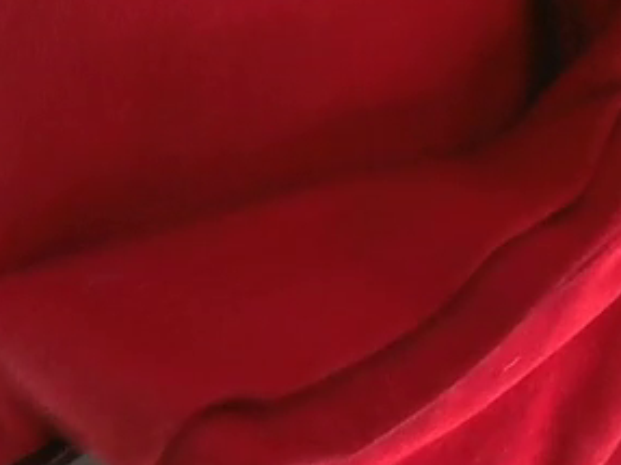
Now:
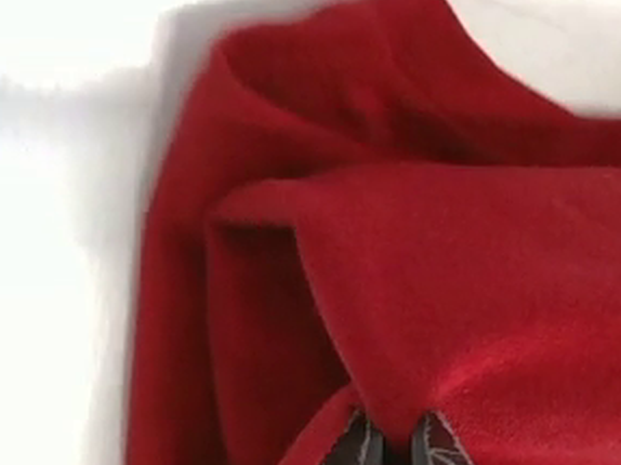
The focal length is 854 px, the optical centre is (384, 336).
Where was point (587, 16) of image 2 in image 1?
out of view
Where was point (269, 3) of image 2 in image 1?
out of view
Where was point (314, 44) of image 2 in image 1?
out of view
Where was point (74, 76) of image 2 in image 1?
out of view
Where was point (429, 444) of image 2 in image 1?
on the gripper
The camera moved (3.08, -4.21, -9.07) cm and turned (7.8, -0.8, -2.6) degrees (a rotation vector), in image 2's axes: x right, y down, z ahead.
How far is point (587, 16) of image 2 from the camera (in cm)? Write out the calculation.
Same point in image 1: out of view, so can't triangulate
Depth ≈ 24.0 cm
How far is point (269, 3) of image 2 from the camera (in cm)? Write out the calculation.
Same point in image 1: out of view, so can't triangulate
Depth ≈ 18.0 cm
